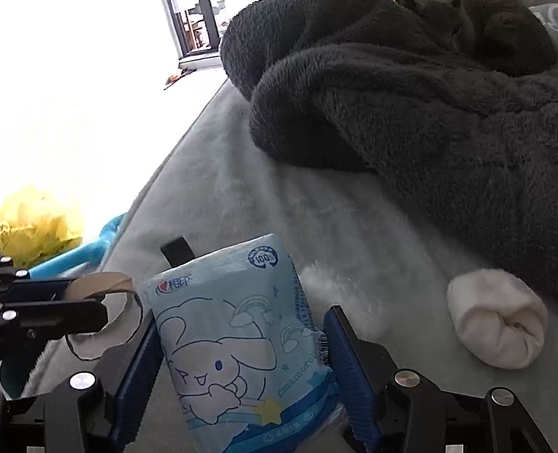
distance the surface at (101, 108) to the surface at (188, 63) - 89.3 cm.
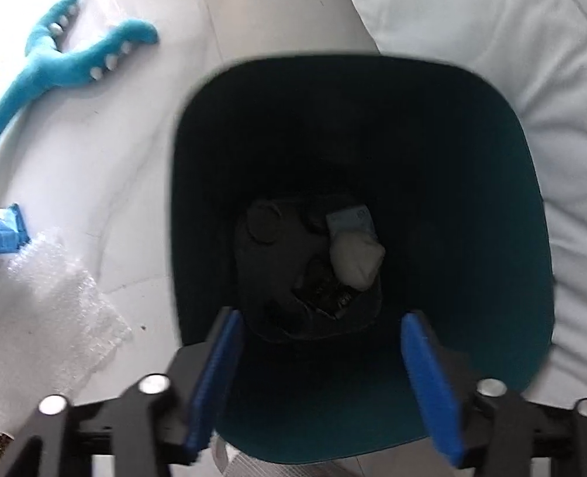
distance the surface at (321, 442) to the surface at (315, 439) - 0.5 cm.
